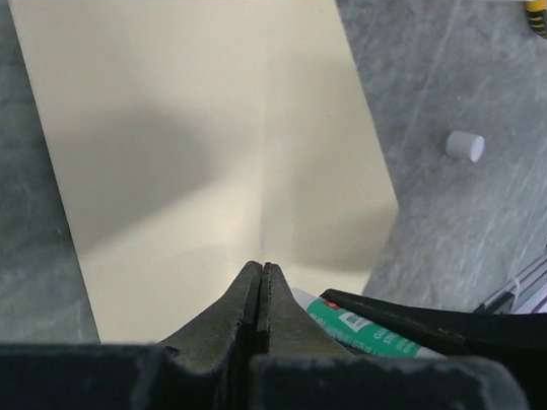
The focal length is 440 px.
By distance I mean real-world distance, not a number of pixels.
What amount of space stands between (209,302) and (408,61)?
0.182m

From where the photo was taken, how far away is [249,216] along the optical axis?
0.692 feet

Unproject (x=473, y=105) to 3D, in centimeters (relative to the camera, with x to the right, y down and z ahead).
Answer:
(15.6, -7.8, 33.9)

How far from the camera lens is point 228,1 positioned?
17.2 centimetres

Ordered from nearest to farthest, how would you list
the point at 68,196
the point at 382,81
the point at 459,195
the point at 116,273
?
the point at 68,196
the point at 116,273
the point at 382,81
the point at 459,195

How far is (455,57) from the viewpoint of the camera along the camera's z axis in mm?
298

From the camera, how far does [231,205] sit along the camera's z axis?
0.664ft

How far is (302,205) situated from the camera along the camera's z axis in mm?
234

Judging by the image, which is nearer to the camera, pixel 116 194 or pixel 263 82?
pixel 116 194

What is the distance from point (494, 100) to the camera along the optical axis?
1.192 feet

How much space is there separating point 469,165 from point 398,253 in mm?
107

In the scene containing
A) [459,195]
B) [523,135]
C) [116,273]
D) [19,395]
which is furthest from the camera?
[523,135]

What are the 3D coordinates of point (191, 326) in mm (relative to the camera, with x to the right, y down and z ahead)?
(-17, 25, 91)

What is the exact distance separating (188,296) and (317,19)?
0.463 ft

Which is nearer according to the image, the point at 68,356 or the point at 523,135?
the point at 68,356

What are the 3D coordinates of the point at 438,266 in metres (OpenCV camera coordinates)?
(0.150, 0.056, 0.392)

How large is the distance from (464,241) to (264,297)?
1.180 feet

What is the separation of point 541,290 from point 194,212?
717mm

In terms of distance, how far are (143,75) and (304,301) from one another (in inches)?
4.34

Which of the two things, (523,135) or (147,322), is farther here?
(523,135)

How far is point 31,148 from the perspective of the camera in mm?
142

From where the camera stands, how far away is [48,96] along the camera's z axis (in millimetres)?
140

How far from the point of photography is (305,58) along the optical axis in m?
0.206
